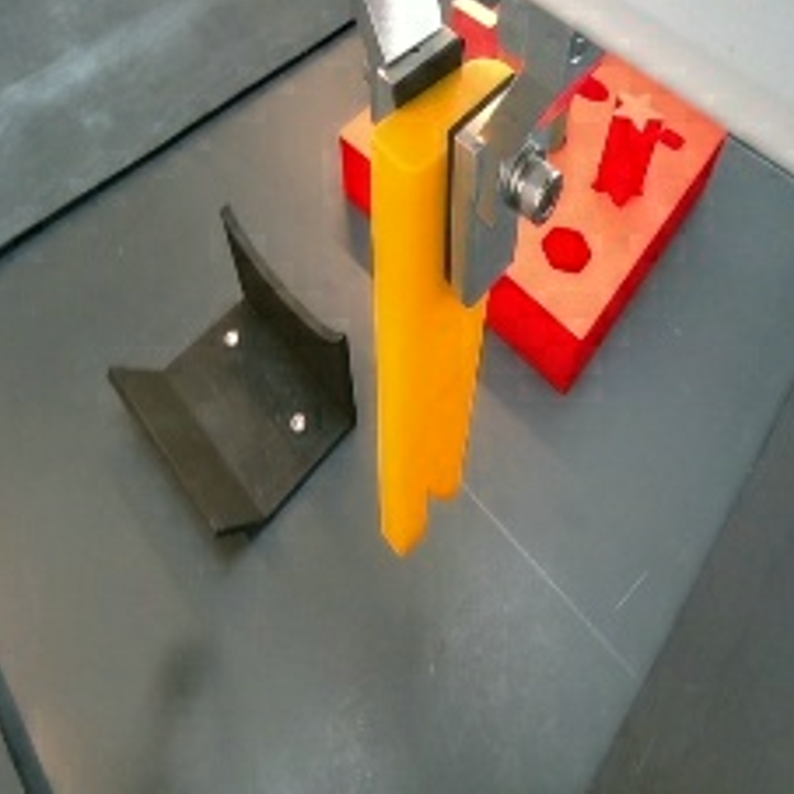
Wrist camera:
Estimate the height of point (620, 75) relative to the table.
About 49 millimetres
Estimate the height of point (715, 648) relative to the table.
About 29 millimetres
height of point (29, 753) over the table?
About 0 millimetres
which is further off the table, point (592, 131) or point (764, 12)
Point (764, 12)
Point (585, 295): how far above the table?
About 50 millimetres
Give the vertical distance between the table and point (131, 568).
About 0 millimetres
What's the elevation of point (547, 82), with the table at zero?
About 267 millimetres
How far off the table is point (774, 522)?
About 29 millimetres
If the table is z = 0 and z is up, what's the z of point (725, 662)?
About 34 millimetres
